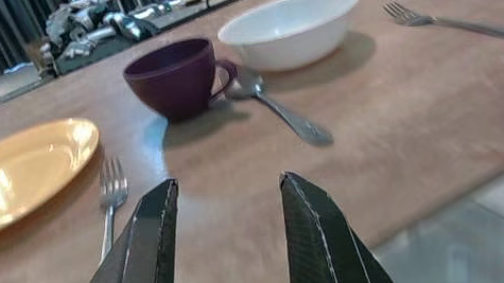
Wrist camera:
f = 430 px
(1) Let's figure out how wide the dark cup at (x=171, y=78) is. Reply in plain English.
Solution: To fit around the dark cup at (x=171, y=78), the fingers should spread 8.7 cm.
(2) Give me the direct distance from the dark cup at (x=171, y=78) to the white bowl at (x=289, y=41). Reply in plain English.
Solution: A string stretched from the dark cup at (x=171, y=78) to the white bowl at (x=289, y=41) would measure 12.4 cm.
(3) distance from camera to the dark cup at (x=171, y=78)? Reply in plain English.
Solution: Seen from the camera, the dark cup at (x=171, y=78) lies at a depth of 40.1 cm.
